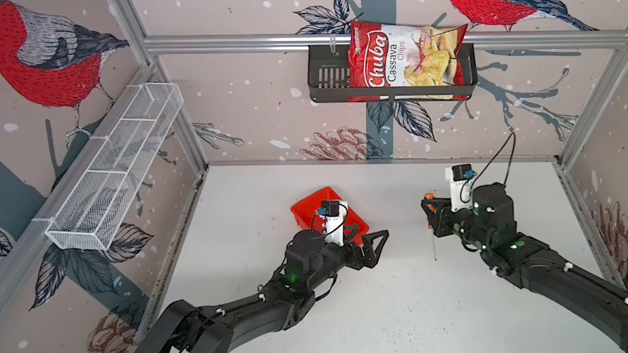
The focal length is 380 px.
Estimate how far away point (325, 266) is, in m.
0.736
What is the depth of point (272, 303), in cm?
60.7
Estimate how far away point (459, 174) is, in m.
0.737
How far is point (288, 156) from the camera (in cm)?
126.2
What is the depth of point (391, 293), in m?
0.939
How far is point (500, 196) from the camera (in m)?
0.651
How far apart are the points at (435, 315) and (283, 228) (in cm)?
47.0
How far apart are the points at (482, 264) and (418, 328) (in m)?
0.306
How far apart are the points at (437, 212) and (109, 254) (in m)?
0.724
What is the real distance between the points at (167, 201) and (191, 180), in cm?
9.8
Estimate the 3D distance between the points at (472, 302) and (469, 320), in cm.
4.8
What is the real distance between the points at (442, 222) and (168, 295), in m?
0.703
